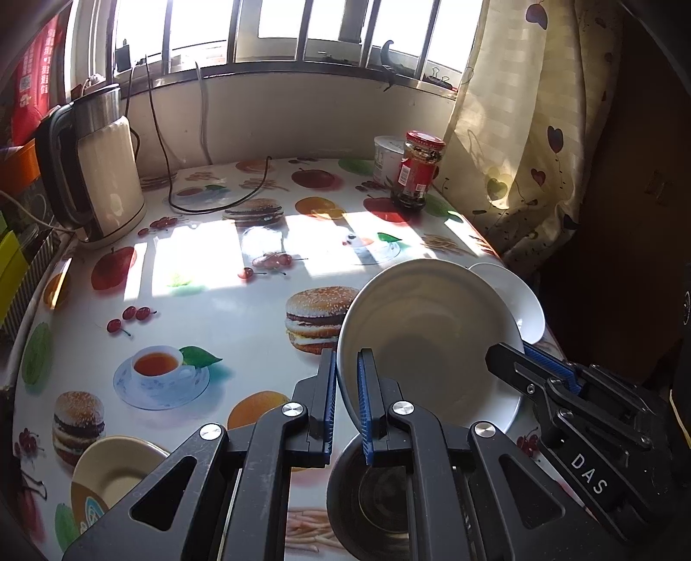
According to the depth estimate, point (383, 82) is 45 centimetres from the camera.
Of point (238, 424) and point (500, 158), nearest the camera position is point (238, 424).
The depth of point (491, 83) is 37 centimetres.
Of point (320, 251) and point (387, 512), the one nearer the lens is point (387, 512).
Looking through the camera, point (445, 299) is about 16 centimetres away.
